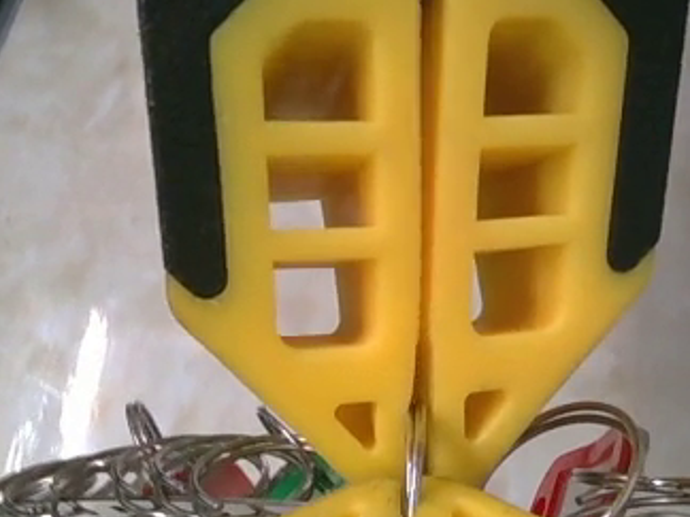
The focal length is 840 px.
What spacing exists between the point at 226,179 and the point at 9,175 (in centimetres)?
30.3

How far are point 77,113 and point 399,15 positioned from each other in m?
0.317

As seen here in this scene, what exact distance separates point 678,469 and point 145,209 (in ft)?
0.739

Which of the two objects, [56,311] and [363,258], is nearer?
[363,258]

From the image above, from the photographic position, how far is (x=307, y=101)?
0.095 metres

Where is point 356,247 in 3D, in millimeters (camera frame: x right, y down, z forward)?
(1, -1, 87)

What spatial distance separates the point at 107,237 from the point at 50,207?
1.15 inches

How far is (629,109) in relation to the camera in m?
0.087

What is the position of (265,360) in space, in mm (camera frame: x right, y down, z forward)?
(-8, 11, 89)

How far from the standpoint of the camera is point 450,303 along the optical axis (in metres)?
0.090

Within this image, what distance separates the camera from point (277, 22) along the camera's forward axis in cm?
7.9

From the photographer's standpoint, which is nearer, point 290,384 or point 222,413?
point 290,384

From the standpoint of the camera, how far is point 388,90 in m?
0.083

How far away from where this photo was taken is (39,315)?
0.326 m

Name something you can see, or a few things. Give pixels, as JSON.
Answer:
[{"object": "keys", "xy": [239, 484]}]

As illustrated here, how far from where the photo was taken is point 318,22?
0.080m

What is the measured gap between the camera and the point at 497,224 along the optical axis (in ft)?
0.292

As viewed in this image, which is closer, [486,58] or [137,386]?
[486,58]
